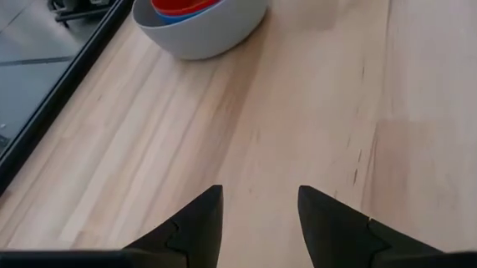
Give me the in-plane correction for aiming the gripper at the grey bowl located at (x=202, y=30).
Left by 1.8 inches, up by 3.1 inches
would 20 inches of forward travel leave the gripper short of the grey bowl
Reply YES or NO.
NO
